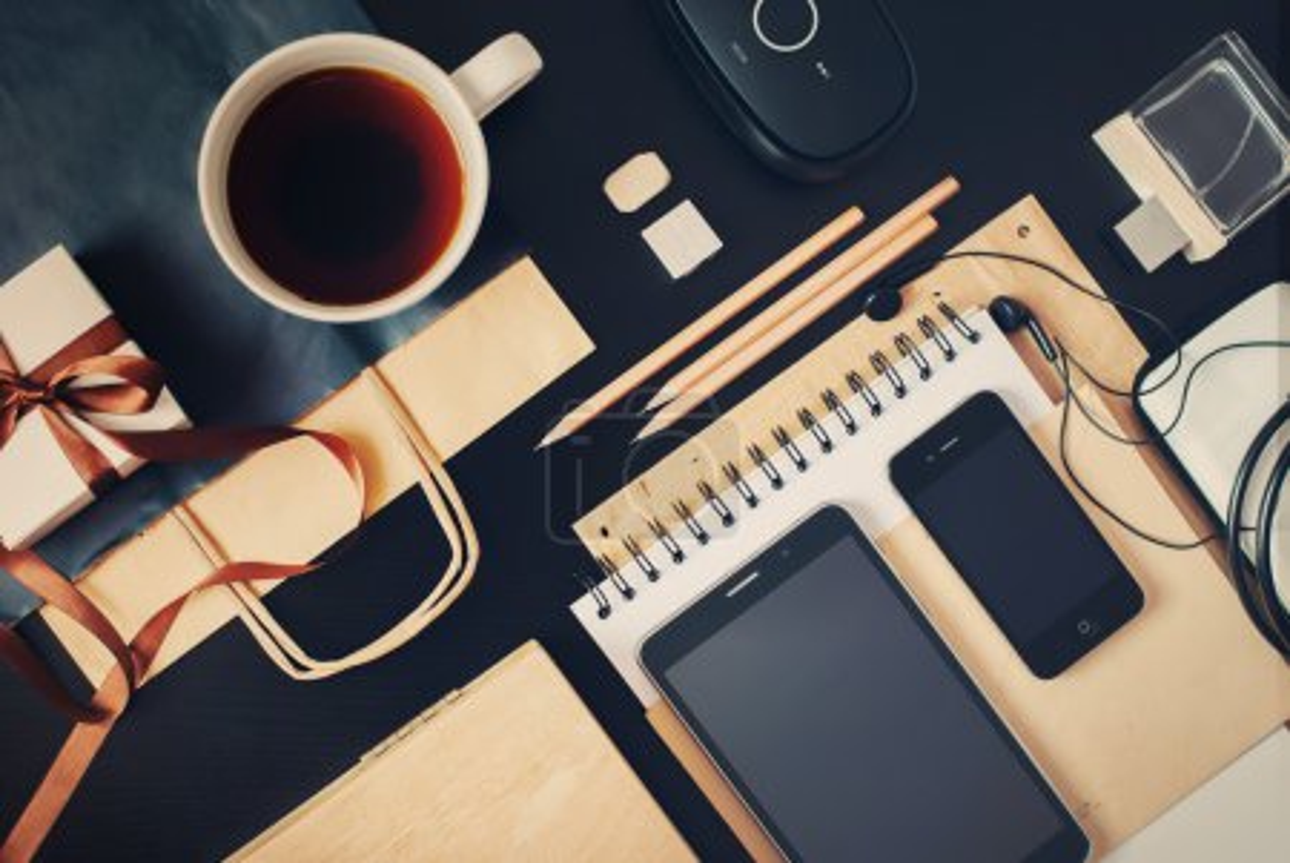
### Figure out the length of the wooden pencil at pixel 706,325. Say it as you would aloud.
Eighteen centimetres.

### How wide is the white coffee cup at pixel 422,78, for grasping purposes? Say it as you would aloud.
Eleven centimetres.

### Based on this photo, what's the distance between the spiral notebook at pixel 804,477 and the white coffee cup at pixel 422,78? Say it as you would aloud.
Twenty-three centimetres.

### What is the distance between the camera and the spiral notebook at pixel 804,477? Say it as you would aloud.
Sixty-nine centimetres.

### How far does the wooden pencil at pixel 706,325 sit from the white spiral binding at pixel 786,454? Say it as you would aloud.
Seven centimetres.

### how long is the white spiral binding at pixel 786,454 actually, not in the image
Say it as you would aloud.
Twenty centimetres.

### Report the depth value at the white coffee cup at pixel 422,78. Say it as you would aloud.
Sixty-one centimetres.

